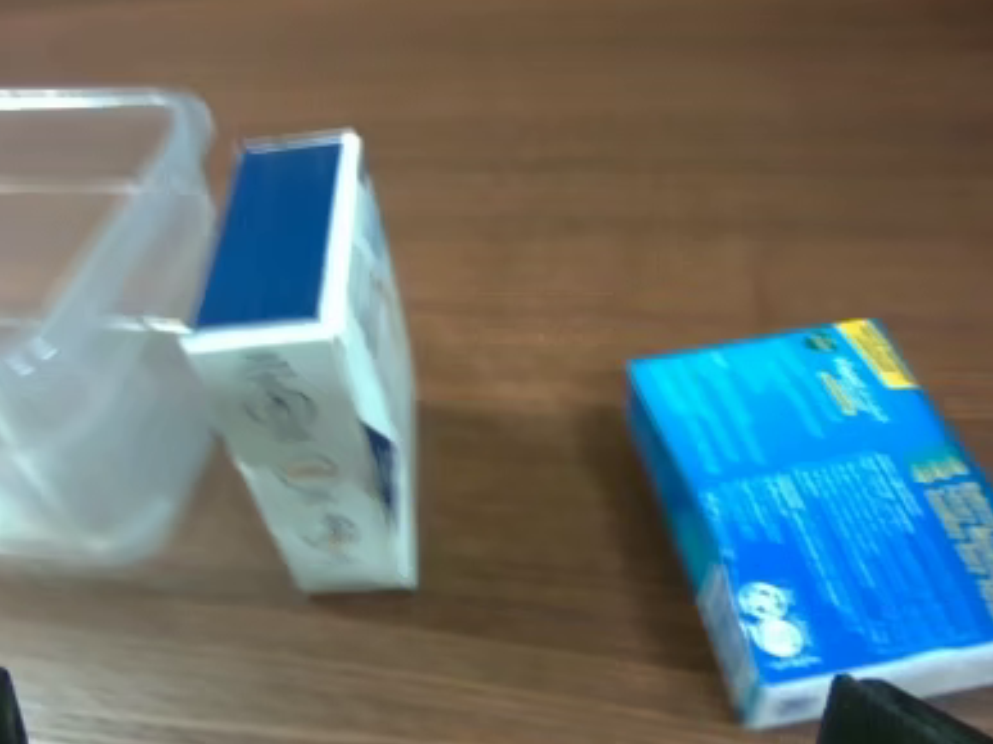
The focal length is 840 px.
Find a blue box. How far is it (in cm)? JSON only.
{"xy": [871, 573], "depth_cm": 20.7}
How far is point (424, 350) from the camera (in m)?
0.323
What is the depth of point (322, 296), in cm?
18.1
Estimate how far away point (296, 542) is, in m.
0.231
